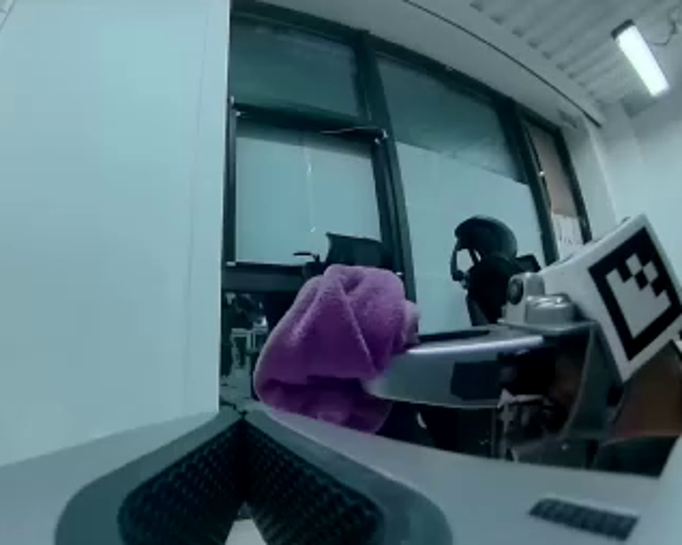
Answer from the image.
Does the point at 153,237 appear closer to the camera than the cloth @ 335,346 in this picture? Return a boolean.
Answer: False
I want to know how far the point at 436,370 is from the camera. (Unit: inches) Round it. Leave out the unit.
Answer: 6
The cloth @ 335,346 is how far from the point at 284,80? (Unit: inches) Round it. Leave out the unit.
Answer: 78
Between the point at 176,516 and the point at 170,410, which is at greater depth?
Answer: point at 170,410
